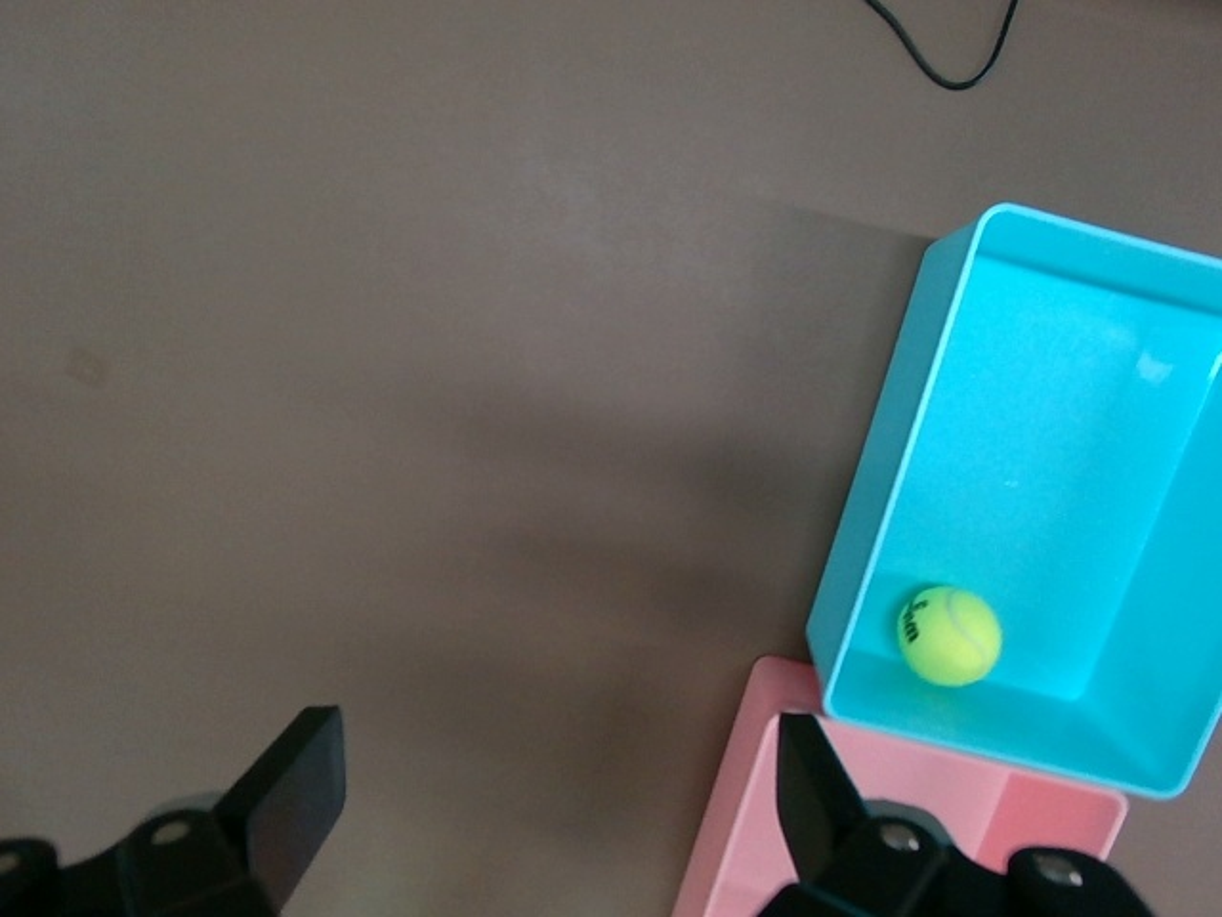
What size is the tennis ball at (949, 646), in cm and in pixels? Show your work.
True size ≈ 6.7 cm
Opposite edges: (949, 587), (949, 684)
Size in the image = 684 - 587 = 97 px
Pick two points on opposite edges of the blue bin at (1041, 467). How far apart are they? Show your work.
True size ≈ 32.4 cm
Opposite edges: (989, 756), (1130, 237)
Size in the image = sqrt((1130 - 989)^2 + (756 - 237)^2) = 538 px
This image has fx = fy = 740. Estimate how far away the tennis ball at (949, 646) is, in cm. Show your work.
Depth = focal length * true size / size in the image = 740 * 6.7 / 97 = 51.1 cm
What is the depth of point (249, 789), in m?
0.118
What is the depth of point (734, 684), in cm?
56.7
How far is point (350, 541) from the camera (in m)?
0.551
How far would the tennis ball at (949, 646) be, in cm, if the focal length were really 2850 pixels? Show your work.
Depth = focal length * true size / size in the image = 2850 * 6.7 / 97 = 196.9 cm
